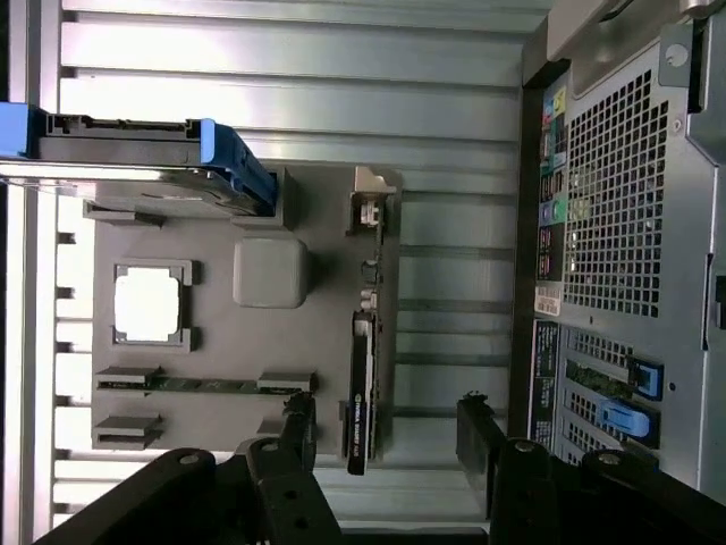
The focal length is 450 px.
Would the surface at (22, 361) be more than 7 inches from the camera in this shot? Return a boolean.
=> true
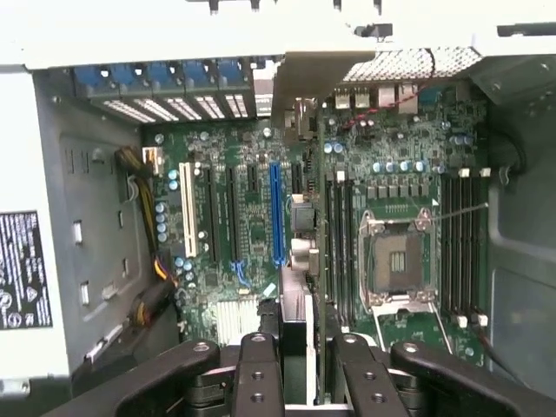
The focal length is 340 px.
Would the surface at (111, 41) be more than 10 inches from the camera in this shot? Return a boolean.
=> false
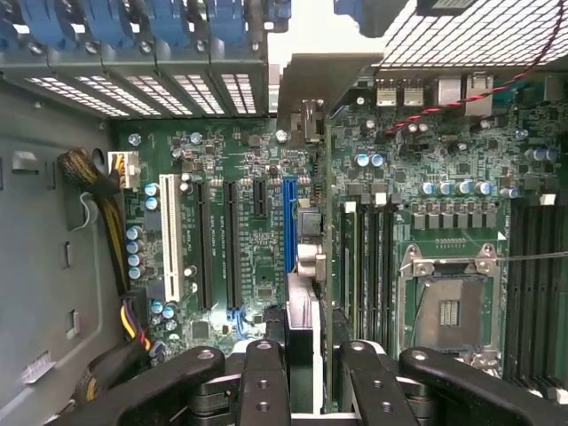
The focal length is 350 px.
Would the open CPU socket at (447, 311) be more than 20 inches from the camera in this shot? Return a boolean.
=> false
